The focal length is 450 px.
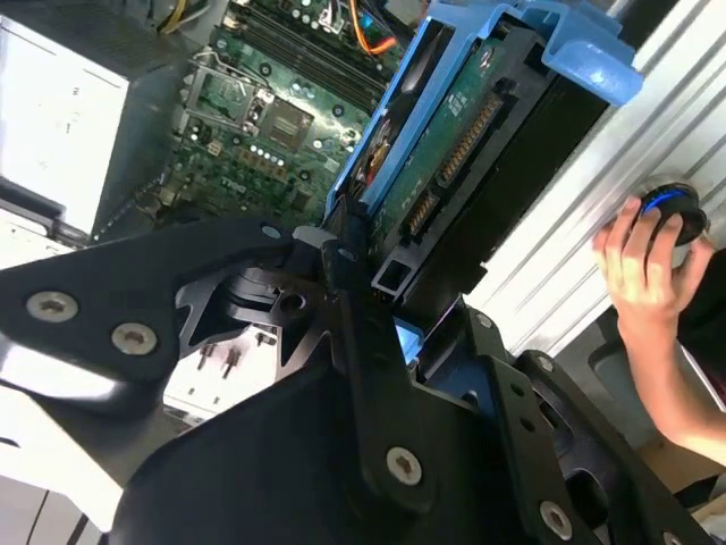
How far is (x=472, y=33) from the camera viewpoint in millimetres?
116

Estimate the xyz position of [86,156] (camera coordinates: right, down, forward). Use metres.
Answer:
(-0.191, -0.080, 0.311)

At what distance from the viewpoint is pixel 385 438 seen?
0.219 feet

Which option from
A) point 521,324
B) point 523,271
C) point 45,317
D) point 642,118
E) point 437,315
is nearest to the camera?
point 45,317

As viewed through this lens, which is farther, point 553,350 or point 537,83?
point 553,350

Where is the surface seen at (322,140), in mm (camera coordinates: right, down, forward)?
(-37, -128, 443)

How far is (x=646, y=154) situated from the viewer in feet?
1.510

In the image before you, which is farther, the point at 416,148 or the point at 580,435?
the point at 416,148

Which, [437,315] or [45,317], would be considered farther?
[437,315]

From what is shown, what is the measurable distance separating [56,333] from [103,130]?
29.1 centimetres

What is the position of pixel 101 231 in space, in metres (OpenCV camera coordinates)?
(-0.211, -0.032, 0.364)

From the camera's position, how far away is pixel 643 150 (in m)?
0.458

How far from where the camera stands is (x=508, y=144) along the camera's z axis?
101 mm

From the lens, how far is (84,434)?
61 millimetres

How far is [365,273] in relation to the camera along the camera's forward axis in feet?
0.369

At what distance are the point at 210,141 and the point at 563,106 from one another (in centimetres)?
40.8

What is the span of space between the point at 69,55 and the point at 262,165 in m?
0.198

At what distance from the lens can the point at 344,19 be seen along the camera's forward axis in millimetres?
364

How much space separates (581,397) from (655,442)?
2.358 metres

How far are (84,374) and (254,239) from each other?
51mm

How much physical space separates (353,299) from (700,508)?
2422 millimetres

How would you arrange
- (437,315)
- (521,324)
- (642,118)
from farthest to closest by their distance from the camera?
(521,324), (642,118), (437,315)

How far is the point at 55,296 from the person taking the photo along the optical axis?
0.219ft
